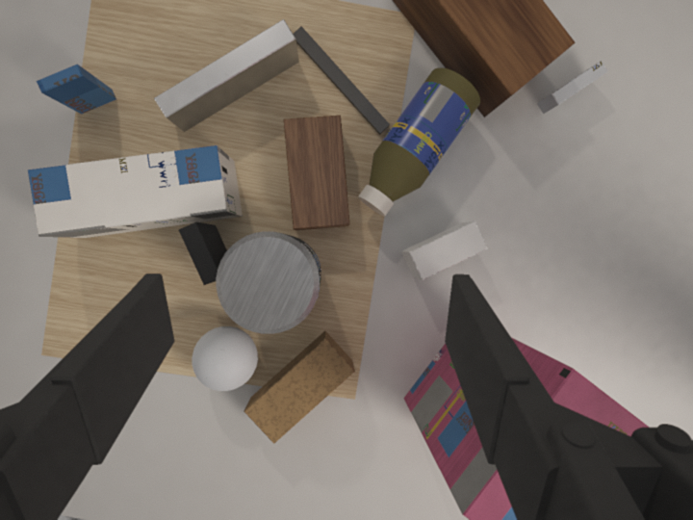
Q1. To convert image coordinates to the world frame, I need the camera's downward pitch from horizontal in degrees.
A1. 87

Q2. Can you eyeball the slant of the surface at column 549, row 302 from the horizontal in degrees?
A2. 0

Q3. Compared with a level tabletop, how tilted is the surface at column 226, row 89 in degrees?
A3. 90

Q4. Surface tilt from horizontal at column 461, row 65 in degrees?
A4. 90

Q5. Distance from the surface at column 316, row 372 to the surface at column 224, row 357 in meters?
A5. 0.080

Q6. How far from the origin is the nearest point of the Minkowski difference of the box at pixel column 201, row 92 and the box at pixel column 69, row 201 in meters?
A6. 0.033

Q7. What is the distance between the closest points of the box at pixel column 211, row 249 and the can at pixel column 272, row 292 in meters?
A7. 0.006

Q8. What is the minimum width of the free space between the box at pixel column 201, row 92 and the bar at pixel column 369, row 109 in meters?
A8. 0.007

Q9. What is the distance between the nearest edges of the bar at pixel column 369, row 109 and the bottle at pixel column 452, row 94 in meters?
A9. 0.010

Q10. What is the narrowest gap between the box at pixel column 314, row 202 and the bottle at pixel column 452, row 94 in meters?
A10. 0.010

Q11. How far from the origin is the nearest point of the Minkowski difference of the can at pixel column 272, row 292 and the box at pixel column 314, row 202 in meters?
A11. 0.006

